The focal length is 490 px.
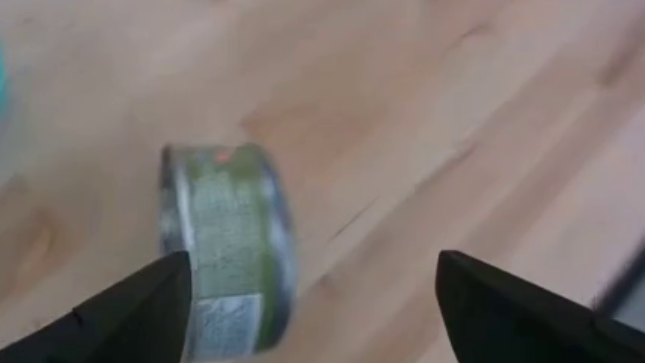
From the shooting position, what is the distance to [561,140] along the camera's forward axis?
0.323m

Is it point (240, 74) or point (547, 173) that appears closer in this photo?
point (240, 74)

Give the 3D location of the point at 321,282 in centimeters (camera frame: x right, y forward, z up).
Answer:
(-0.1, 25.8, -5.3)

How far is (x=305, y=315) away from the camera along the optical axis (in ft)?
0.832

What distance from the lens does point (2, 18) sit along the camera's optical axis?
0.201m

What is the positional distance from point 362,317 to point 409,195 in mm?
72

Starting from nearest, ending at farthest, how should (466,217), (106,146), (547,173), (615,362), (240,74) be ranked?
(615,362) < (106,146) < (240,74) < (466,217) < (547,173)

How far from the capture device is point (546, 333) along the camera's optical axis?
0.074 m

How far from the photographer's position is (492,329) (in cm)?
8.8

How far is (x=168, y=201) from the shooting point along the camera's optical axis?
8.73 inches

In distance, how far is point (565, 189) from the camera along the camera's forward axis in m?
0.324

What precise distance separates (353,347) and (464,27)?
19.4 cm

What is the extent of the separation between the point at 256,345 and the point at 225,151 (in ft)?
0.232

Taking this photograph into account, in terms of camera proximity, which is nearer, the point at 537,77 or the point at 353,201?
the point at 353,201

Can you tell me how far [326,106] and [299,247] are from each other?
2.98 inches

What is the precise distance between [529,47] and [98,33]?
0.823 ft

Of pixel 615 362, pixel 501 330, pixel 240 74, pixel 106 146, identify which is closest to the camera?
pixel 615 362

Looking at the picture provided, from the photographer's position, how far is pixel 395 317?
0.275m

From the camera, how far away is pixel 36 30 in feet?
0.676

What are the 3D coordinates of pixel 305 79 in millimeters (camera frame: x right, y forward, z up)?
(-10, 256, 54)

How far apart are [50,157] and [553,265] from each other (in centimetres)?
29.5

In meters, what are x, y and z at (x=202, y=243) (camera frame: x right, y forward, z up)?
(-0.038, 0.152, -0.020)

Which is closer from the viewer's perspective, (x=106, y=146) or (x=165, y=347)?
(x=165, y=347)
